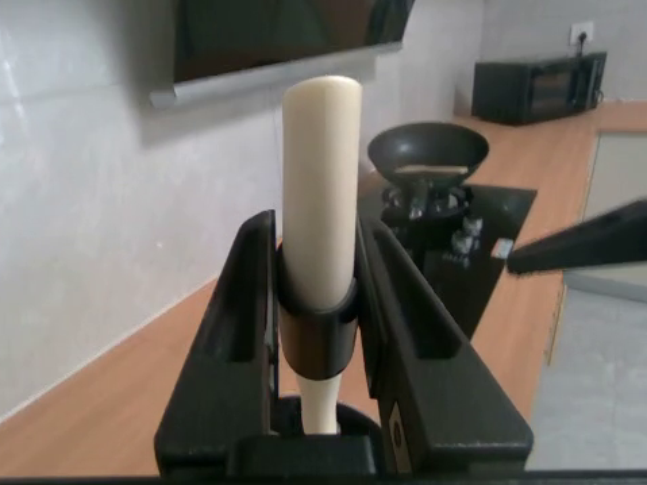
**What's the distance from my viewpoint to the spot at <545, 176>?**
129.6 cm

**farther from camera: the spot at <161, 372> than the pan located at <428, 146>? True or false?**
False

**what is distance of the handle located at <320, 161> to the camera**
8.9 cm

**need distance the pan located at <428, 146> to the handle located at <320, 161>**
122.4 cm

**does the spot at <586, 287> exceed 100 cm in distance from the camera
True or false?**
True

